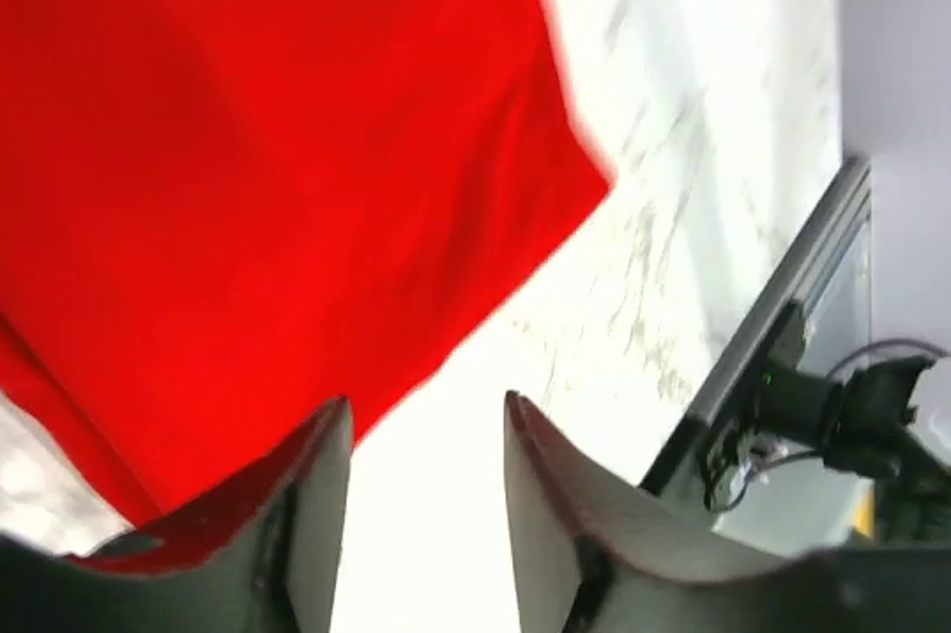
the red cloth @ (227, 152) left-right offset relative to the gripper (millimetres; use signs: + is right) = -62
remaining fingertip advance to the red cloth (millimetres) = 99
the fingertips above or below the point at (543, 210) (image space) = below
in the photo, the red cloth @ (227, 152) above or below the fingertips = above
